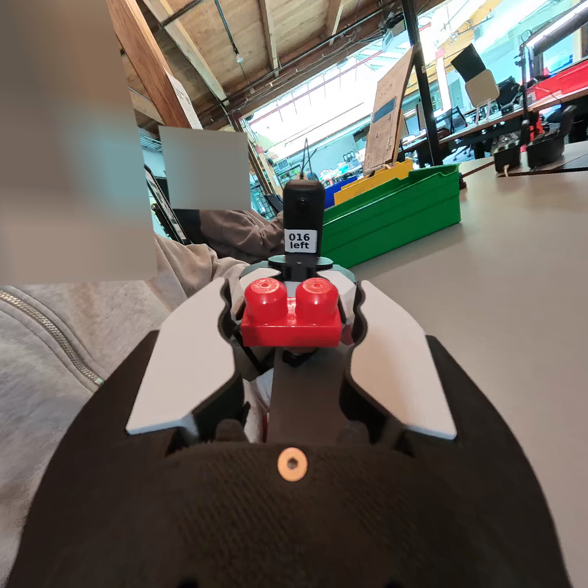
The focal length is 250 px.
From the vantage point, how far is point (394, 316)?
0.329 ft

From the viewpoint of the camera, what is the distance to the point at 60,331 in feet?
0.666

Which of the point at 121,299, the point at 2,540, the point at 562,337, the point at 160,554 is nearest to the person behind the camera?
the point at 160,554

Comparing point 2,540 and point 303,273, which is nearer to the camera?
point 2,540

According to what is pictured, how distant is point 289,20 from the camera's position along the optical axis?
13.933 ft

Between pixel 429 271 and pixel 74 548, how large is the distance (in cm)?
39.8

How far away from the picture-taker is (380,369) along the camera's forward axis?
77mm

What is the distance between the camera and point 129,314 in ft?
0.864

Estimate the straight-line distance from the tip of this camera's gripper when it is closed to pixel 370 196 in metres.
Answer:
0.572

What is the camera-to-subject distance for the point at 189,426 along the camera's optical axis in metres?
0.062

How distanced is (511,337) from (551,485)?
11.4 centimetres

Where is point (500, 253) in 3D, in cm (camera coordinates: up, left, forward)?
(5.2, -26.6, 31.7)

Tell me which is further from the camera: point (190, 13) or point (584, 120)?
point (190, 13)

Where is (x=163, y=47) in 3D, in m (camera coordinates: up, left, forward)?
(3.557, 1.888, 3.566)

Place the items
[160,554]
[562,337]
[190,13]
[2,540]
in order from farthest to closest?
[190,13], [562,337], [2,540], [160,554]

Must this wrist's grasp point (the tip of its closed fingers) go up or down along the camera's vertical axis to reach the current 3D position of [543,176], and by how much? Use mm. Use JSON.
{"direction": "up", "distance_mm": 222}

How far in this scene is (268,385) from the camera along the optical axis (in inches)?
14.22

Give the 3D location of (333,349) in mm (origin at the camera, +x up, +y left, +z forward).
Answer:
(-66, -47, 294)

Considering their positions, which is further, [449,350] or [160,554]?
[449,350]

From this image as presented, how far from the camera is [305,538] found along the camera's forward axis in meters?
0.041

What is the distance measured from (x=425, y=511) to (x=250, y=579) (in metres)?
0.032

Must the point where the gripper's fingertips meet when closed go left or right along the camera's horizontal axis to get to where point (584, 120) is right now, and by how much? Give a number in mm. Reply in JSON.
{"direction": "right", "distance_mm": 1769}

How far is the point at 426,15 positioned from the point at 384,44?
96.1 centimetres

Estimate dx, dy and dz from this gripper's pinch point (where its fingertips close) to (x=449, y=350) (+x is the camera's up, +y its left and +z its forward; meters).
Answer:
(-0.057, -0.139, 0.074)

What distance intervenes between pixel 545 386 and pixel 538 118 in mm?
2585

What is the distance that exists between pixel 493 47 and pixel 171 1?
5.692m

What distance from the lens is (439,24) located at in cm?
487.7
